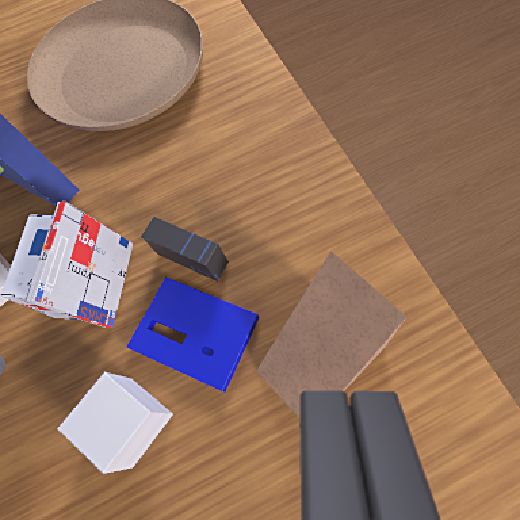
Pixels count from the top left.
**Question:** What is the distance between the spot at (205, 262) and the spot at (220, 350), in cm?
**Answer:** 7.0 cm

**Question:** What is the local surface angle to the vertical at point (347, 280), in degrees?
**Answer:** 40°

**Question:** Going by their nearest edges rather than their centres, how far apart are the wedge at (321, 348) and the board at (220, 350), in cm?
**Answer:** 1.6 cm

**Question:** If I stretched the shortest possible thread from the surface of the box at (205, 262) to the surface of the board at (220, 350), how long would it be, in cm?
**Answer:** 1.5 cm

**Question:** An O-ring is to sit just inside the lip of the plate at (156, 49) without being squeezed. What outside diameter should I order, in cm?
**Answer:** 18.8 cm

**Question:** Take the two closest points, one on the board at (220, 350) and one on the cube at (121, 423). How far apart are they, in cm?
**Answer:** 2.0 cm

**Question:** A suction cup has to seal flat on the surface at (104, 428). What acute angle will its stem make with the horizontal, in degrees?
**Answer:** 90°

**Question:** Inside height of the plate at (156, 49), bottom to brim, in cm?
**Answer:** 2.1 cm

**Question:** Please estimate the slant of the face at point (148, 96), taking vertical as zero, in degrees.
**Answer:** 90°

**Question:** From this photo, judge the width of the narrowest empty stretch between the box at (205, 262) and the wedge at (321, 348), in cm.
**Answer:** 7.9 cm

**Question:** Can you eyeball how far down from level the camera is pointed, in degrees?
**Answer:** 66°

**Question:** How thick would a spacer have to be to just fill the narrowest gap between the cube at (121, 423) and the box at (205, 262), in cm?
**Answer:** 10.0 cm

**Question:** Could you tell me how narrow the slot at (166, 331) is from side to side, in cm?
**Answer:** 0.9 cm

